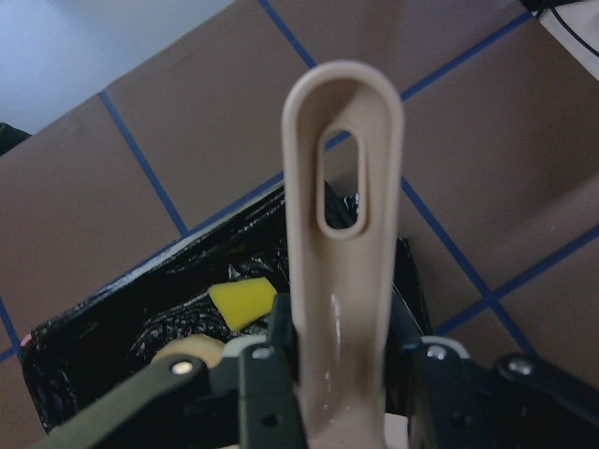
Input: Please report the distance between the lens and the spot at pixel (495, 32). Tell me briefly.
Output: Looks like 516 mm.
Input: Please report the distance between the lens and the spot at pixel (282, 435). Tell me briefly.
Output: Looks like 79 mm.
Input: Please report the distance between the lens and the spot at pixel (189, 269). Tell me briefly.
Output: Looks like 440 mm.
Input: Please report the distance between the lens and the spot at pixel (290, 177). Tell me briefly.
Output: Looks like 116 mm.
